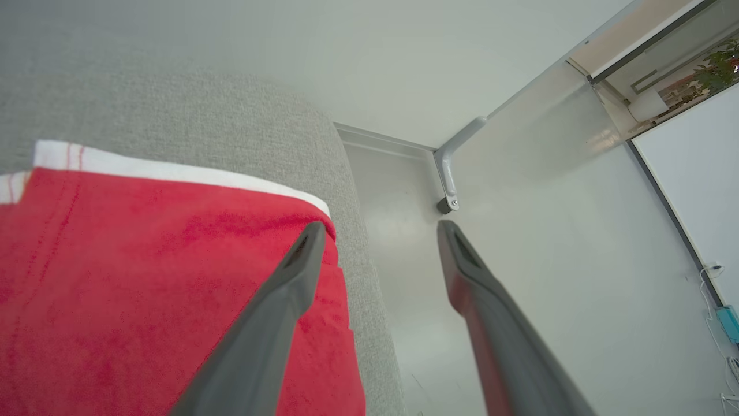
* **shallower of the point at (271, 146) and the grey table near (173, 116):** the grey table near (173, 116)
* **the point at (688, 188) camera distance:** 212.3 cm
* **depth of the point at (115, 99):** 17.5 cm
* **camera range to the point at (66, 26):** 18.1 cm
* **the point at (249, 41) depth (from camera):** 48.0 cm
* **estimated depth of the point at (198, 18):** 42.1 cm
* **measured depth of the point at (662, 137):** 226.2 cm
